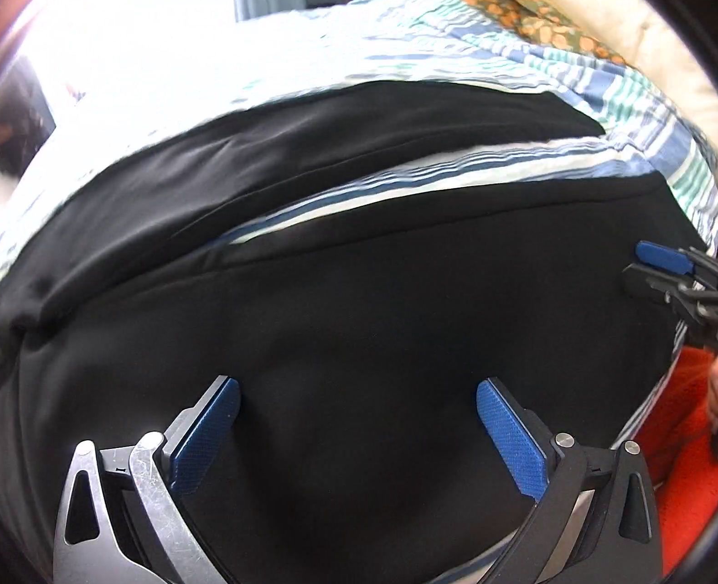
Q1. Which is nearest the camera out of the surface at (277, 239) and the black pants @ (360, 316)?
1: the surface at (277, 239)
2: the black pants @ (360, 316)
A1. 2

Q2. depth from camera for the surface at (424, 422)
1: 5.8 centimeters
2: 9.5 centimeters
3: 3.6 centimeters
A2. 2

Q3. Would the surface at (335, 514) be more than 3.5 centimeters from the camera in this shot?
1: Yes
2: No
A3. 1

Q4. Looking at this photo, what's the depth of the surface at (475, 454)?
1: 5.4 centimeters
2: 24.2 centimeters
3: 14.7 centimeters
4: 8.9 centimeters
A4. 4

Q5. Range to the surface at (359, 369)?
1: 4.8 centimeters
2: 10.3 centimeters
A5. 2

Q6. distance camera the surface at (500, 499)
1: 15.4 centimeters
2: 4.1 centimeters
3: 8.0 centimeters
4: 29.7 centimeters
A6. 3

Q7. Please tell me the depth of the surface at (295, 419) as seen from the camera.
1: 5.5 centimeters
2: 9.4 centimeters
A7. 2

